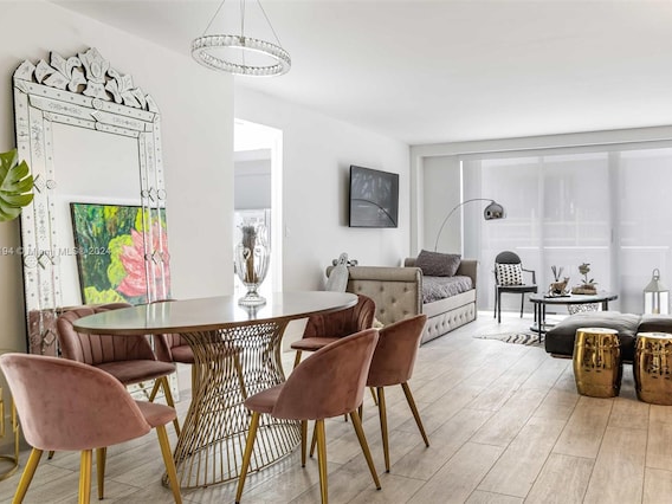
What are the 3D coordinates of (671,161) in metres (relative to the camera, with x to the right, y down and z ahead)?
(4.39, -1.18, 7.71)

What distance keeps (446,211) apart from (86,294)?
20.9 feet

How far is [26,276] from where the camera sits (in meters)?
3.29

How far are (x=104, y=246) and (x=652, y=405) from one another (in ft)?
12.2

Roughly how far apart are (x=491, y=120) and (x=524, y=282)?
2471mm

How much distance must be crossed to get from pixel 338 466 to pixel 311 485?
24cm

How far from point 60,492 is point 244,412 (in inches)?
34.6

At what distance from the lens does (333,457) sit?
3.00m

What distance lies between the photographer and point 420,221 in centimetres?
915

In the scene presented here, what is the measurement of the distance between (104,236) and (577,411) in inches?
127

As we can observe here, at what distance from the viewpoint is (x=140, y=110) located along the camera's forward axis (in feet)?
13.3

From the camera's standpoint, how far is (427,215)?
9229 millimetres

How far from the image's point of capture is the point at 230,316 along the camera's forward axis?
2414 mm

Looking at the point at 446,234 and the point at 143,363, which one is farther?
the point at 446,234

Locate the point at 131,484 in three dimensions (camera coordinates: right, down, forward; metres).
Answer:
(-0.93, 1.06, 2.70)

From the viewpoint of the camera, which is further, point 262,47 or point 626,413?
point 626,413

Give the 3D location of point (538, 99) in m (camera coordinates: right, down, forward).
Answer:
(2.08, -1.56, 6.05)

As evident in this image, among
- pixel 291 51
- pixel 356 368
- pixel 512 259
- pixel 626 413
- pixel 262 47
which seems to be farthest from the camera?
pixel 512 259

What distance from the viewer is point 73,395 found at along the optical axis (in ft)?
6.43

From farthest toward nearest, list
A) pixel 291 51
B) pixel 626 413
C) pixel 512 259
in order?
pixel 512 259 > pixel 291 51 > pixel 626 413

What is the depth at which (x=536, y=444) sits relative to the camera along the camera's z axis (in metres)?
3.16

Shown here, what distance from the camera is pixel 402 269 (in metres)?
6.02

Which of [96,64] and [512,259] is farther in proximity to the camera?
[512,259]
